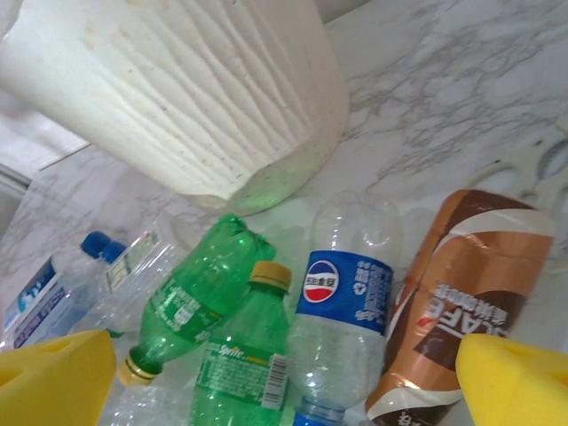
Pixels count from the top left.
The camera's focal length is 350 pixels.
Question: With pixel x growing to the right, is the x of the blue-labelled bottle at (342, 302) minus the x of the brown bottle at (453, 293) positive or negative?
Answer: Negative

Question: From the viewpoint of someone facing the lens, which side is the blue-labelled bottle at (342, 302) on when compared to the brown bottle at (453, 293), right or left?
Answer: Right

